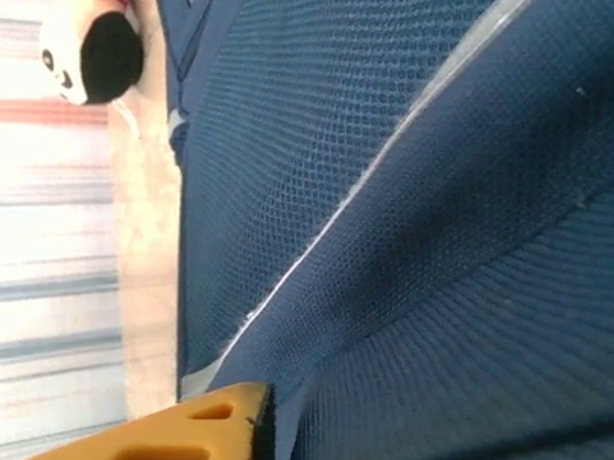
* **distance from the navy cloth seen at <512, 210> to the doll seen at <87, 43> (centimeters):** 52.5
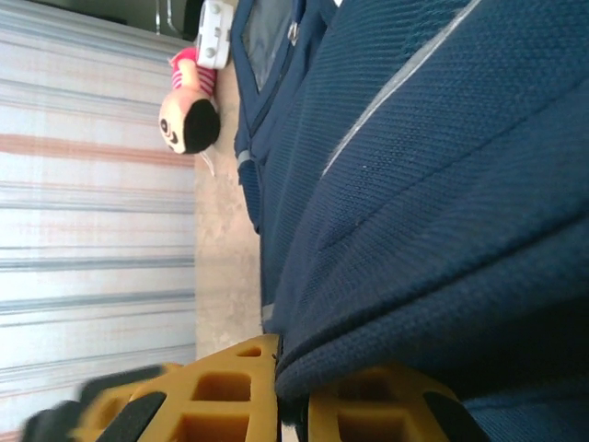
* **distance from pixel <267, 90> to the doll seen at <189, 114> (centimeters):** 33.3
